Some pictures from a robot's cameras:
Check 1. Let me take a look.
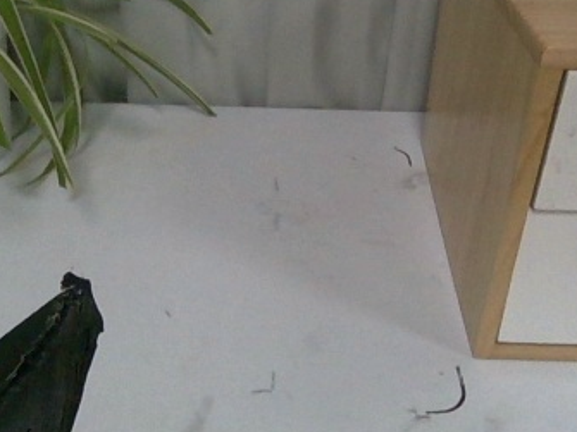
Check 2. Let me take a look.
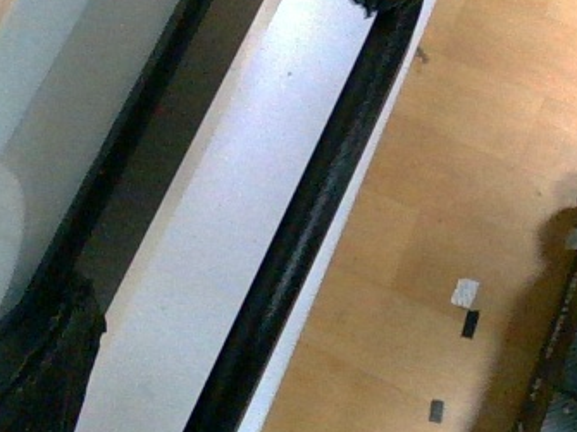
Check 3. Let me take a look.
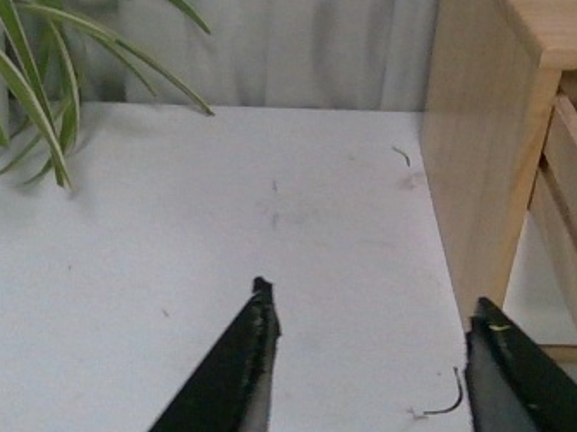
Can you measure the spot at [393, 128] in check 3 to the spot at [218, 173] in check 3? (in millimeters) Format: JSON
{"result_mm": 189}
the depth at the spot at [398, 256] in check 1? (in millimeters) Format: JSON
{"result_mm": 523}
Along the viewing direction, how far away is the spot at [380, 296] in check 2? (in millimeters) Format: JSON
{"result_mm": 940}
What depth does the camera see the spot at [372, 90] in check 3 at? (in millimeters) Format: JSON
{"result_mm": 687}
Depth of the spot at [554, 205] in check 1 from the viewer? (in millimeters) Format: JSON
{"result_mm": 362}
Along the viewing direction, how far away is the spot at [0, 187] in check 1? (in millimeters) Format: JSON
{"result_mm": 580}
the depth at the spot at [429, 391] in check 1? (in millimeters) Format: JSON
{"result_mm": 423}
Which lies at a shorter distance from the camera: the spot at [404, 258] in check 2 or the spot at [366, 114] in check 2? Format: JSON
{"result": "spot at [366, 114] in check 2"}
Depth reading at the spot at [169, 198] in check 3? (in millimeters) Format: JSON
{"result_mm": 574}
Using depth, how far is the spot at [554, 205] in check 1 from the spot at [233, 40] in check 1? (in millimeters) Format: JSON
{"result_mm": 391}
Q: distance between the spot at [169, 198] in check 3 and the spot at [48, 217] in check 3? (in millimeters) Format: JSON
{"result_mm": 96}
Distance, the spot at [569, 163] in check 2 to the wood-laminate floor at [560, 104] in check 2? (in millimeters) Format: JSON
{"result_mm": 85}
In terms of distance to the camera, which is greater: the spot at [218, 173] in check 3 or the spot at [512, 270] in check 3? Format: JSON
{"result": "spot at [218, 173] in check 3"}
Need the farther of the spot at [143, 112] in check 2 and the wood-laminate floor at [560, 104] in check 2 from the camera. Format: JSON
{"result": "wood-laminate floor at [560, 104] in check 2"}
